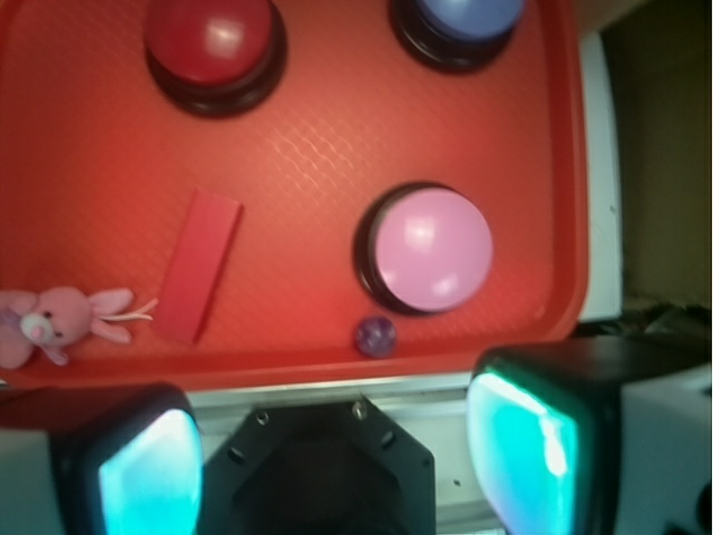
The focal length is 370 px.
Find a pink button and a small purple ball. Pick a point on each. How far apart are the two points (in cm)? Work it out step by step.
Pink button: at (429, 249), depth: about 20.9 cm
Small purple ball: at (374, 336), depth: about 22.3 cm
Gap across the image: about 6.0 cm
Depth gap = 22.3 - 20.9 = 1.4 cm
Straight-line distance = sqrt(gap across the image^2 + depth gap^2) = sqrt(6.0^2 + 1.4^2) = 6.2 cm
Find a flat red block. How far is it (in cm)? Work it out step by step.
Pixel: (198, 264)
Edges: (171, 340), (219, 196)
Size in pixels = sqrt((219 - 171)^2 + (340 - 196)^2) = 152 px
Real size: about 9.1 cm
Depth = focal length * real size / size in pixels = 370 * 9.1 / 152 = 22.2 cm
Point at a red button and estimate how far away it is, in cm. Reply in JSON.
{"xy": [213, 38], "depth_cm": 18.9}
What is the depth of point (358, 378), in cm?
23.1
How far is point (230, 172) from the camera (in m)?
0.227
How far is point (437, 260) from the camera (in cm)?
21.0
